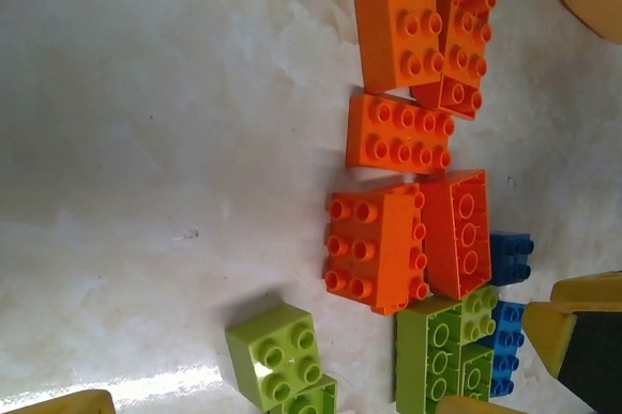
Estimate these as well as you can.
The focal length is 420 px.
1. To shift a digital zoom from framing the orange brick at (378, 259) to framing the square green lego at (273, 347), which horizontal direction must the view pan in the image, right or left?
left
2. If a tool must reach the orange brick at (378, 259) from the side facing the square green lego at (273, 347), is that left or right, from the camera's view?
left
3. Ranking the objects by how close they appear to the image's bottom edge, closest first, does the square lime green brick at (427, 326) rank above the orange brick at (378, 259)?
yes
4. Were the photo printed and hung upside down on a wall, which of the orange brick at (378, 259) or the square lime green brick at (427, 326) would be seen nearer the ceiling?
the square lime green brick
